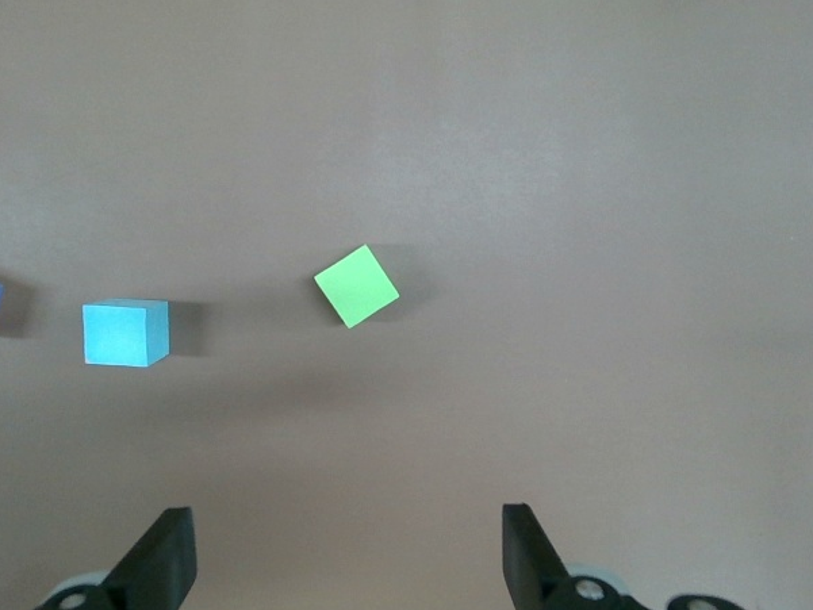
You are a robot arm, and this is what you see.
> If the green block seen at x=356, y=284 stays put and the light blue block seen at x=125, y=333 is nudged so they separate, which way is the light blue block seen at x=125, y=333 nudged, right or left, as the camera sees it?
left
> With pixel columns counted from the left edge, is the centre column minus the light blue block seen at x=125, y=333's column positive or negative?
positive
